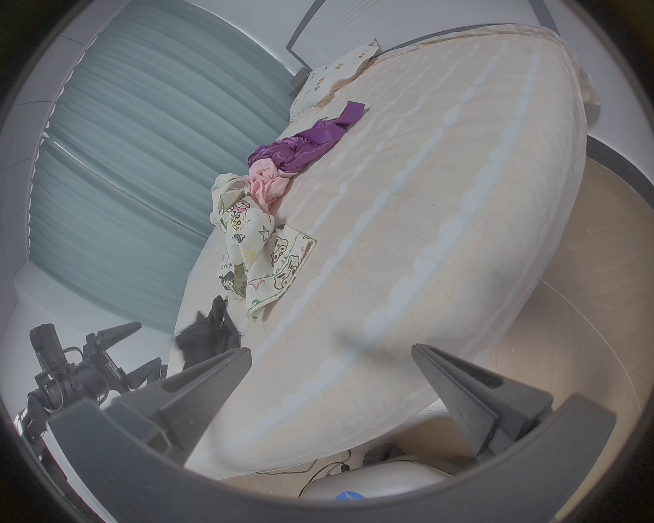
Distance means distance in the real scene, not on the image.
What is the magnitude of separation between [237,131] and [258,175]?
1403 millimetres

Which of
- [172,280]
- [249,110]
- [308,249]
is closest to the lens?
[308,249]

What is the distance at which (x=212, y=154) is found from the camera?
1.201 m

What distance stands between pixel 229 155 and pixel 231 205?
4.706 feet

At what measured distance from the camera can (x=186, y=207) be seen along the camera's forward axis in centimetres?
132.1

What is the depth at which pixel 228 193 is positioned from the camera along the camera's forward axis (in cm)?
28.4

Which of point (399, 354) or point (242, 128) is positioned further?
point (242, 128)

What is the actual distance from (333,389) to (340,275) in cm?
9.8

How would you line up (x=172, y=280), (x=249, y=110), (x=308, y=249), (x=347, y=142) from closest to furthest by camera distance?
(x=308, y=249), (x=347, y=142), (x=249, y=110), (x=172, y=280)

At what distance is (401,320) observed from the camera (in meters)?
0.111

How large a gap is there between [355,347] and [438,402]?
0.224ft

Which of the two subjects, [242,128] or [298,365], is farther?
[242,128]

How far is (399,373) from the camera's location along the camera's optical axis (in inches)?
3.95

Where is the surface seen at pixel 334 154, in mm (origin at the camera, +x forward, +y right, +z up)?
(295, 14, 199)

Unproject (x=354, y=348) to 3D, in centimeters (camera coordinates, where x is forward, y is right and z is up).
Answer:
(12.4, 2.1, -6.5)

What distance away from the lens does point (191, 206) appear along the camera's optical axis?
1335 mm

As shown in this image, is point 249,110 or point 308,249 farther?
point 249,110

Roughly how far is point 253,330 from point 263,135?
168.4cm

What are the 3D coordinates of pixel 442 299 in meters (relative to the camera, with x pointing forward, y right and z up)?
(0.099, 0.073, -0.024)

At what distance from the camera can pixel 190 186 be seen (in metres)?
1.246

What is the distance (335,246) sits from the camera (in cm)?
18.6

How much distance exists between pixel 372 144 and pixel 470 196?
0.582ft

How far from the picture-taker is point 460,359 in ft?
0.200
